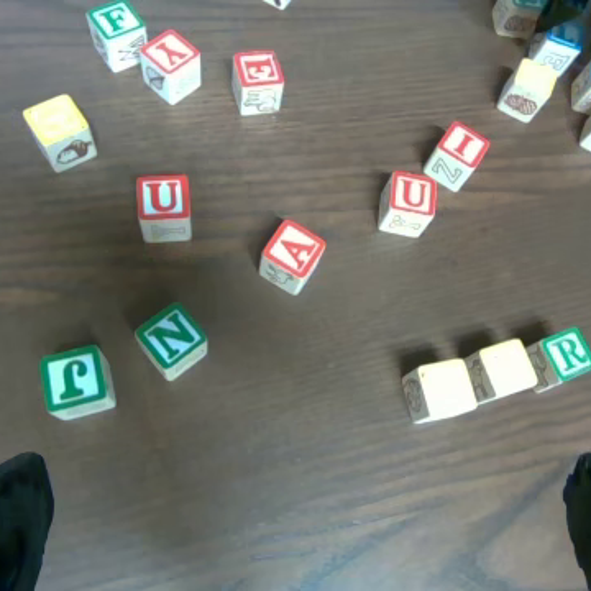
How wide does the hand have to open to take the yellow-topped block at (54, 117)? Measured across, the yellow-topped block at (54, 117) comes to 0.029 metres.
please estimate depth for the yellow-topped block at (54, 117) Along the camera's viewing axis, the yellow-topped block at (54, 117) is 0.324 metres out.
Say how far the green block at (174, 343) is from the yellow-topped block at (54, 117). The green block at (174, 343) and the yellow-topped block at (54, 117) are 0.162 metres apart.
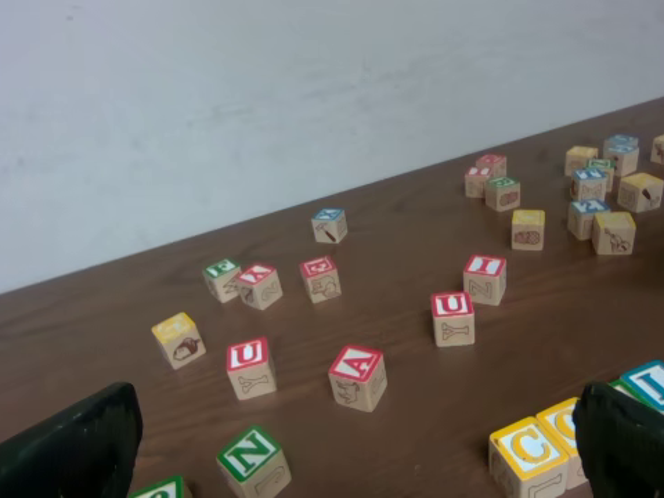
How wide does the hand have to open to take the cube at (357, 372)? Measured across, the cube at (357, 372) comes to 0.042 metres.
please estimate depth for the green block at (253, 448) Along the camera's viewing axis, the green block at (253, 448) is 0.260 metres out.
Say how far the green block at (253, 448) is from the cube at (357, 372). The green block at (253, 448) and the cube at (357, 372) are 0.079 metres apart.
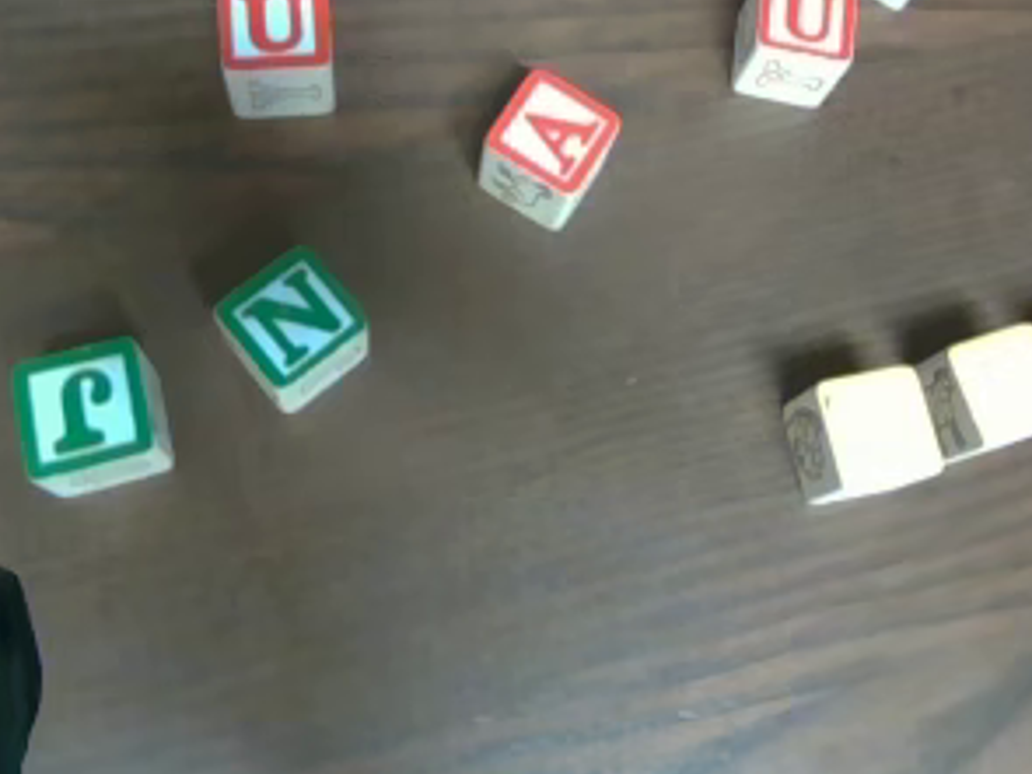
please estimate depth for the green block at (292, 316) Along the camera's viewing axis, the green block at (292, 316) is 0.289 metres out.
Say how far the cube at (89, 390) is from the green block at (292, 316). The cube at (89, 390) and the green block at (292, 316) are 0.051 metres apart.
